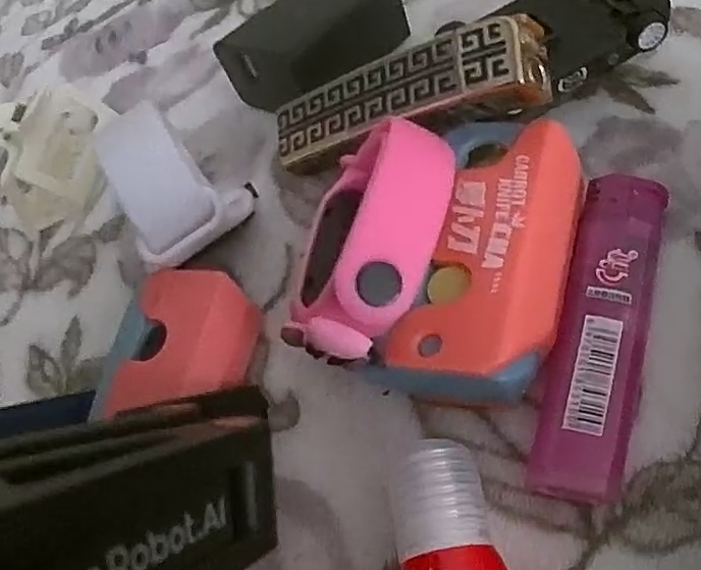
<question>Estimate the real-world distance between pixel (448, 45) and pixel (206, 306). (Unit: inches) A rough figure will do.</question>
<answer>Looks like 3 inches.</answer>
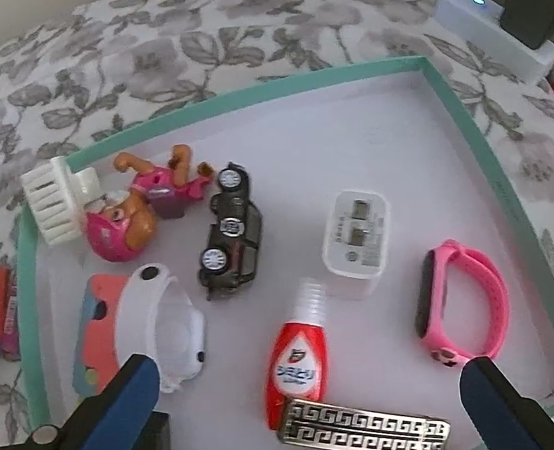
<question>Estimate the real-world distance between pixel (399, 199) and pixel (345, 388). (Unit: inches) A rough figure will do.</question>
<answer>Looks like 4 inches.</answer>
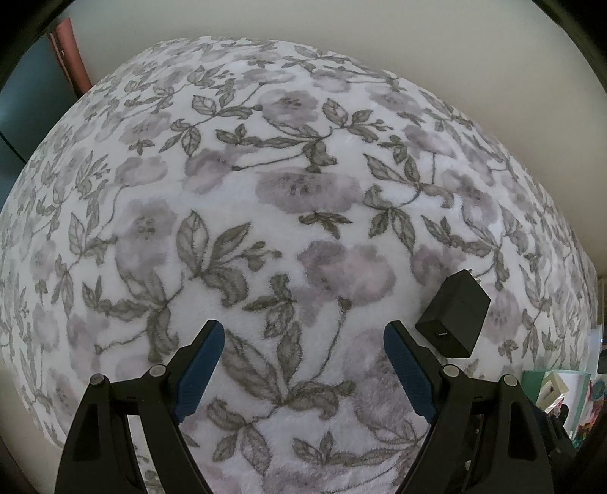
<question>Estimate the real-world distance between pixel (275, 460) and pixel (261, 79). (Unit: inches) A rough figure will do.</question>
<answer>Looks like 15 inches.</answer>
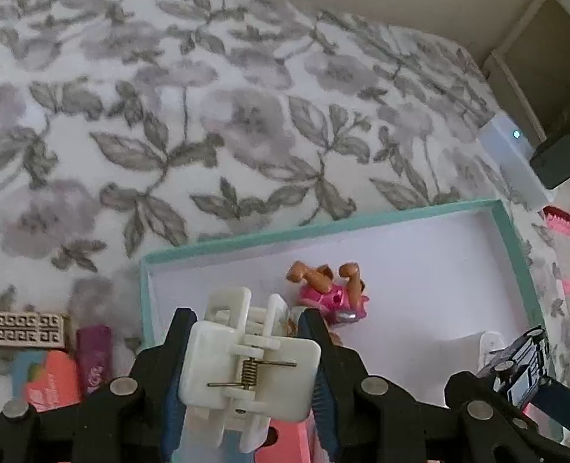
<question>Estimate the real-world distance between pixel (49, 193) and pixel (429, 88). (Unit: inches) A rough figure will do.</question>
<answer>Looks like 15 inches.</answer>
